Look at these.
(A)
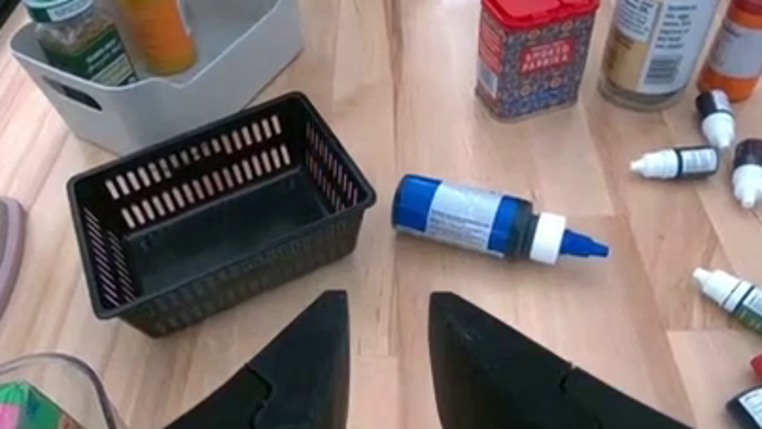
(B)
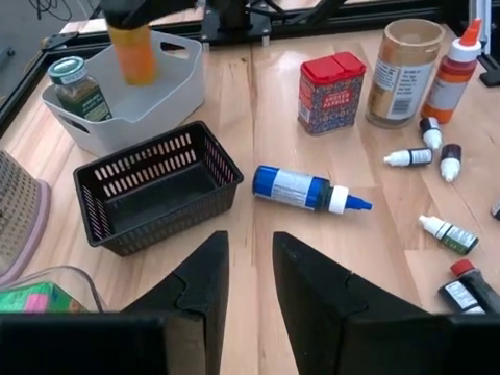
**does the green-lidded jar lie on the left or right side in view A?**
left

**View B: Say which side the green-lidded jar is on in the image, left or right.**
left

